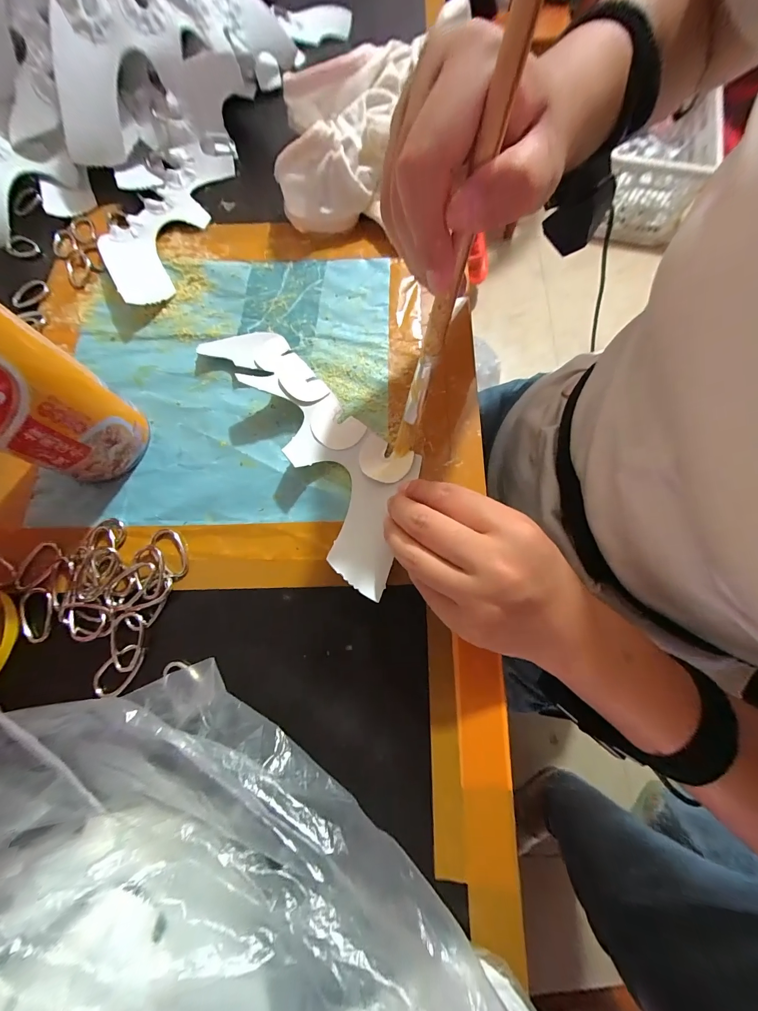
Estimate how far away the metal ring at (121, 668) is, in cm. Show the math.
Endpoints: (134, 644), (101, 698)
True span ≈ 3.8 cm
Apparent span = sqrt((134 - 101)^2 + (698 - 644)^2) = 63 px
Focal length ≈ 350 px
Distance = focal length * true span / apparent span = 350 * 3.8 / 63 = 21.1 cm
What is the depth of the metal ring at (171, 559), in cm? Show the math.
Endpoints: (160, 529), (185, 576)
True span ≈ 3.5 cm
Apparent span = sqrt((185 - 160)^2 + (576 - 529)^2) = 53 px
Distance = focal length * true span / apparent span = 350 * 3.5 / 53 = 23.1 cm
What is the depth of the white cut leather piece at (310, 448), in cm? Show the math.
Endpoints: (216, 339), (378, 601)
True span ≈ 20.8 cm
Apparent span = sqrt((378 - 216)^2 + (601 - 339)^2) = 308 px
Distance = focal length * true span / apparent span = 350 * 20.8 / 308 = 23.6 cm
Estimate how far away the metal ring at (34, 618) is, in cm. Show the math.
Endpoints: (39, 588), (32, 644)
True span ≈ 3.5 cm
Apparent span = sqrt((39 - 32)^2 + (644 - 588)^2) = 56 px
Distance = focal length * true span / apparent span = 350 * 3.5 / 56 = 21.9 cm
